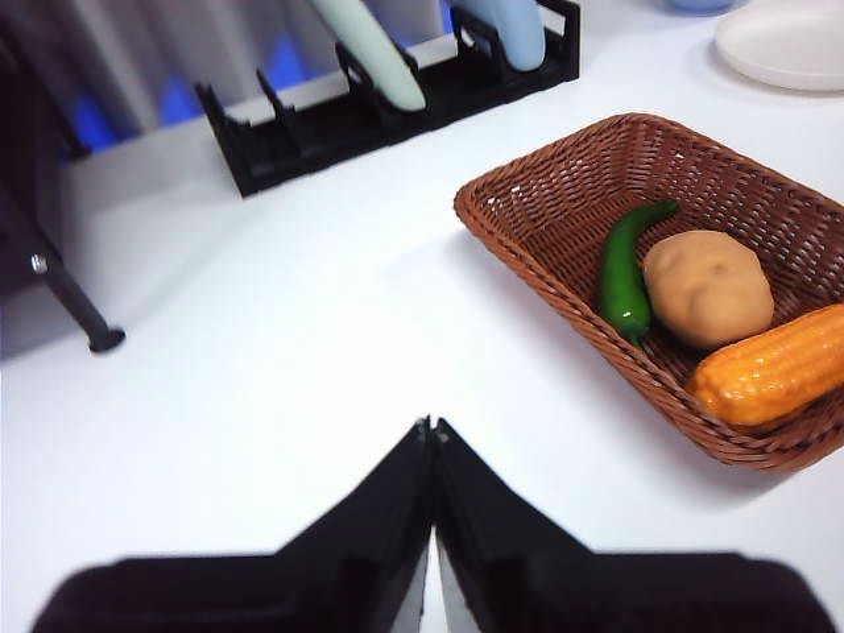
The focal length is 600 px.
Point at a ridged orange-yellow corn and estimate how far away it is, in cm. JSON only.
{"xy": [773, 372], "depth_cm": 30.9}
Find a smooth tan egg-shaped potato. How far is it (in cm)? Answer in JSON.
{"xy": [706, 288], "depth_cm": 34.1}
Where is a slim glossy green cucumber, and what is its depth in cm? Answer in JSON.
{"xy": [625, 277], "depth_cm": 39.5}
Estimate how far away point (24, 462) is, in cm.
41.8
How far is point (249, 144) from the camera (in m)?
0.64
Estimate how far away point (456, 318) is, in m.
0.46
